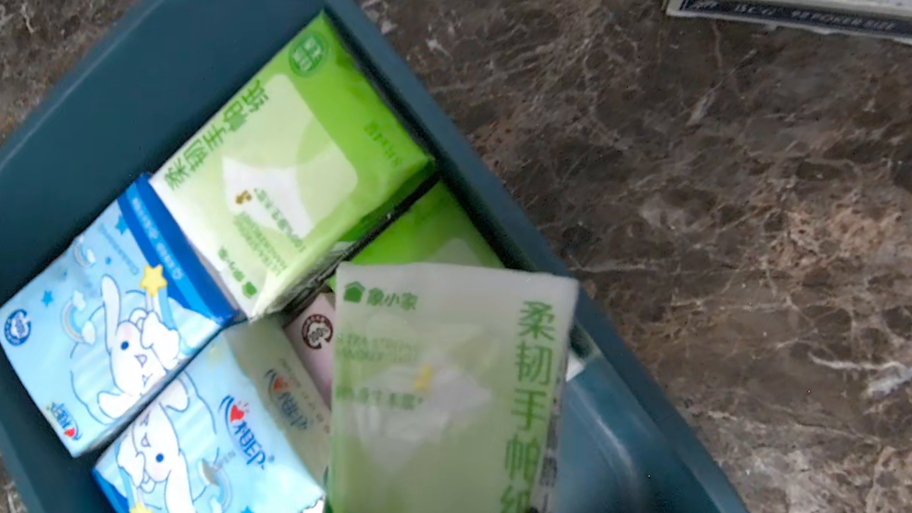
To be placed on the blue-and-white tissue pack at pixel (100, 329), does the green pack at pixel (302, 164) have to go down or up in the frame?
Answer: down
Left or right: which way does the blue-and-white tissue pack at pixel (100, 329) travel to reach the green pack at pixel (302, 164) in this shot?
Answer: right
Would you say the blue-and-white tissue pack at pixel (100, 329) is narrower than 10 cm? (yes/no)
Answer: yes
